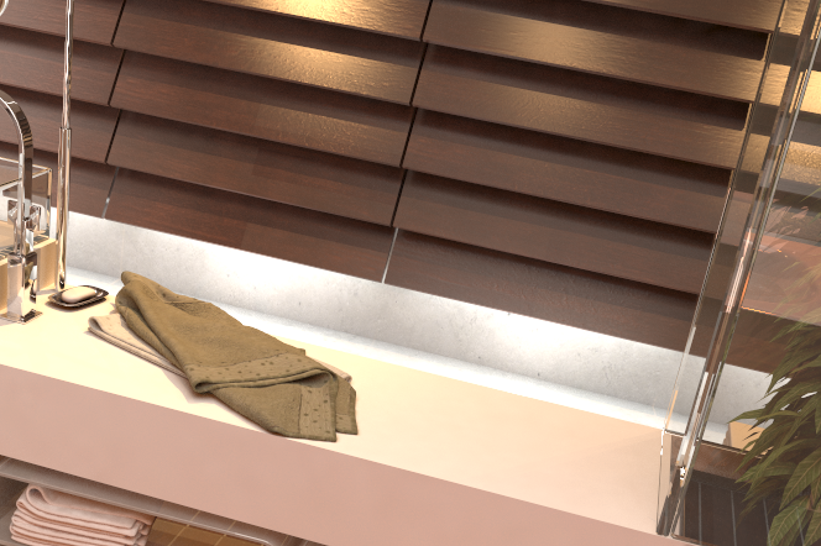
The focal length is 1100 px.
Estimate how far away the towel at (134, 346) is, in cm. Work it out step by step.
Edge pixels: (89, 317), (348, 380)
True size ≈ 42.3 cm
Size in the image = √((348 - 89)² + (380 - 317)²) = 267 px
Depth = focal length · true size / size in the image = 1100 · 42.3 / 267 = 174.3 cm
